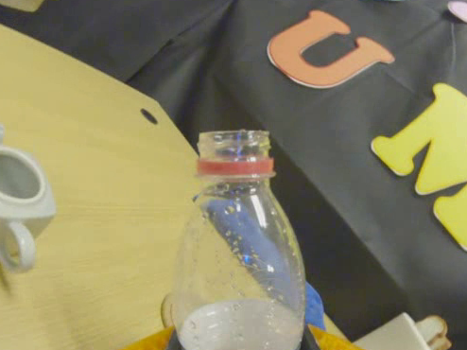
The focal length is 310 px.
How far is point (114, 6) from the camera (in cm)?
71.4
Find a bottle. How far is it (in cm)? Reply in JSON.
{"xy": [238, 283], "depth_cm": 10.9}
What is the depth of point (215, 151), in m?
0.11
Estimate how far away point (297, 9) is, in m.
0.70
